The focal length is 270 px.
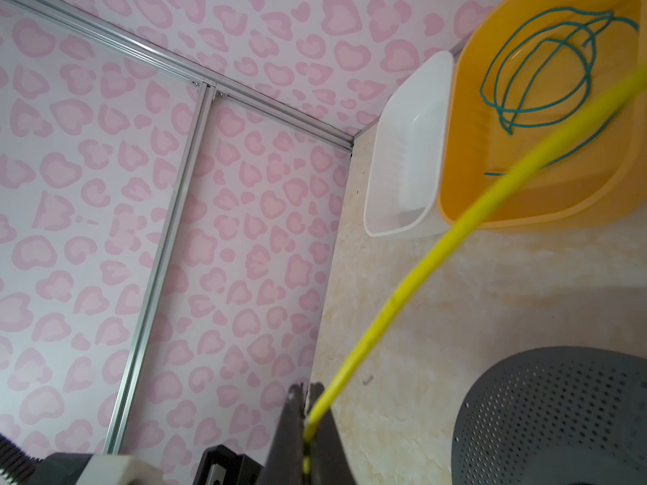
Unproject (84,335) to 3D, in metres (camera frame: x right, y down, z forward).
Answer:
(-0.515, 0.187, 0.543)

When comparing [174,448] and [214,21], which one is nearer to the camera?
[214,21]

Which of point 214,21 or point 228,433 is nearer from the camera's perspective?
point 214,21

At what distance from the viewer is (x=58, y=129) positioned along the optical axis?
1.766 ft

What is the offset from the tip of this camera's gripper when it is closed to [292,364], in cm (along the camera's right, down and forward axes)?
(-7.8, 26.0, 63.8)

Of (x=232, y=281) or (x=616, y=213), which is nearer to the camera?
(x=616, y=213)

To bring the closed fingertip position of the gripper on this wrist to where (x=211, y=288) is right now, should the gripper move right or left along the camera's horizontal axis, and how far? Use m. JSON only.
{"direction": "left", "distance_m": 0.272}

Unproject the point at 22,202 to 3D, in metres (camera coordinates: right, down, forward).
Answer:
(-0.618, -0.077, 0.510)

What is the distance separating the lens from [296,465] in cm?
6.1

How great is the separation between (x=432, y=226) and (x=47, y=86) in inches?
31.45

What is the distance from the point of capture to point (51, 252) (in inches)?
20.73

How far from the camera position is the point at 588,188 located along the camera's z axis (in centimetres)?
26.2

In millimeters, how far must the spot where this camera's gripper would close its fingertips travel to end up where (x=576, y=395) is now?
196

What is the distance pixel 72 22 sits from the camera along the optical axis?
533mm

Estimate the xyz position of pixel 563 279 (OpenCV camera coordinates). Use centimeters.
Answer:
(21.7, 3.2, 26.5)

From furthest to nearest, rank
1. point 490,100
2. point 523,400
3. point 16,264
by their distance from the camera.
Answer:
1. point 16,264
2. point 490,100
3. point 523,400

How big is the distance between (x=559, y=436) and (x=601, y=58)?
312 millimetres

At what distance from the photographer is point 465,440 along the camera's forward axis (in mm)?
239

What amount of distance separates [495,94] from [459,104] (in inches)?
1.66

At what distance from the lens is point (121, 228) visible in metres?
0.579

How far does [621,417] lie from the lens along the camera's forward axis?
0.547 feet

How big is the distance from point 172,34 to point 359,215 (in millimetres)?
546

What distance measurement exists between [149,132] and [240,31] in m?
0.299

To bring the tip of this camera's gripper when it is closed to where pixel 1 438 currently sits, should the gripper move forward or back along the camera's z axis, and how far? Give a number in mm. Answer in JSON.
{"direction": "forward", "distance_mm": 29}

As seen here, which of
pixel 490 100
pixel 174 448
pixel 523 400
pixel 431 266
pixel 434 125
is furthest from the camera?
pixel 174 448

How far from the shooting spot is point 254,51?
1.860ft

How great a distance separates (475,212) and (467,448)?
0.255 meters
